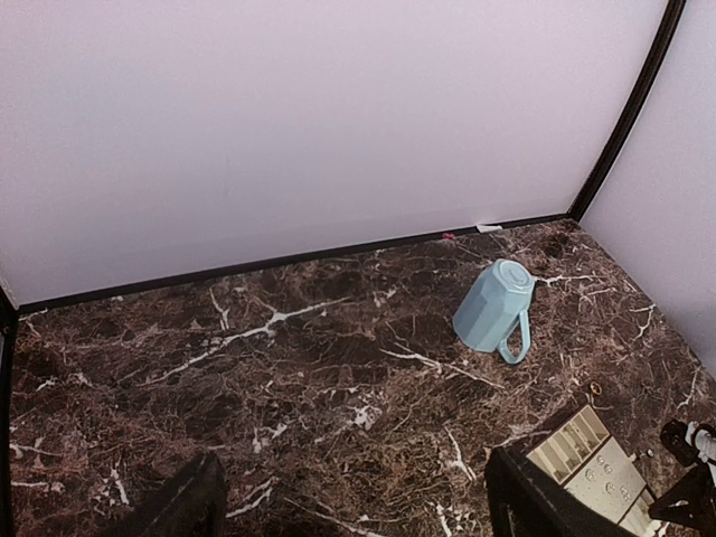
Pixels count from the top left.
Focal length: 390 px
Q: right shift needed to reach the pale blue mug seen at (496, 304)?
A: yes
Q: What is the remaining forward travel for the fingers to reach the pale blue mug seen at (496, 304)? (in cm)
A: 32.3cm
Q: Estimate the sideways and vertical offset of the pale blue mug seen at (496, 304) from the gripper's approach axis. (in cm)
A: right: 17.3cm and down: 12.9cm
